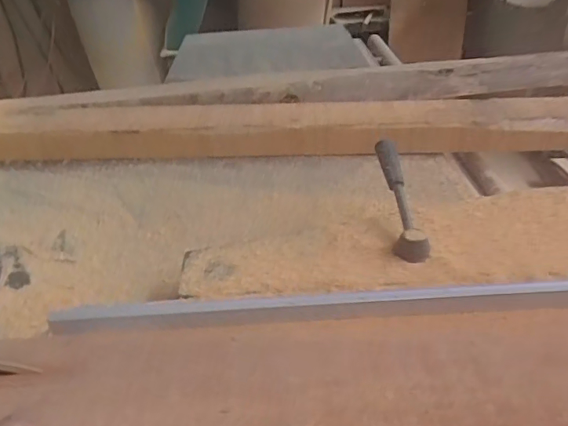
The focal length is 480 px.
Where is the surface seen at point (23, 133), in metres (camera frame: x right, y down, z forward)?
(-0.444, -0.135, 0.811)

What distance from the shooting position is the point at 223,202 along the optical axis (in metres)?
0.688

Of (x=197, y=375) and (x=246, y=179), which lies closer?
(x=197, y=375)

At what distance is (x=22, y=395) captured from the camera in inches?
13.56

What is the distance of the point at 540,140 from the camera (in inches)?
30.12

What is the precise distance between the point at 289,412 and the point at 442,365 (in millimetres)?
126

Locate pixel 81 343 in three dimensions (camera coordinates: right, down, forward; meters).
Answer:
(-0.167, 0.108, 0.388)

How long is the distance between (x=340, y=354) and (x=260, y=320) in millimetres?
73

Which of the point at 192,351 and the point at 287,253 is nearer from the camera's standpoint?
the point at 192,351

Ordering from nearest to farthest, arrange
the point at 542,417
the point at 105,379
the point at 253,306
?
the point at 542,417
the point at 105,379
the point at 253,306

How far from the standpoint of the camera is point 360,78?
96.5cm

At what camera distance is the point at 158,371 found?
1.192 ft

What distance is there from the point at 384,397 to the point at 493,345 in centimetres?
10.7

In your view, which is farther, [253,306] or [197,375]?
[253,306]

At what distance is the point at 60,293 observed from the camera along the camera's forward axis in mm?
527

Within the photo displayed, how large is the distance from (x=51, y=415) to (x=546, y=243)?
473mm

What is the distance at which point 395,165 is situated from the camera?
53.4 cm

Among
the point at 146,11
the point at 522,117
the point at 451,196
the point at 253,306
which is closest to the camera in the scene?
the point at 253,306

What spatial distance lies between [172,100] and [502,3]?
6.795 ft

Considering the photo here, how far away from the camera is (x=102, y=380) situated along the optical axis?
1.170 feet

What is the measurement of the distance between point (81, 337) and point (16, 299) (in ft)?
0.599

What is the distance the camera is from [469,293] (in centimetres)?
40.1

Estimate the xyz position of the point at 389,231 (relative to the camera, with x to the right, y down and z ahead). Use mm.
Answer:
(112, 20, 513)
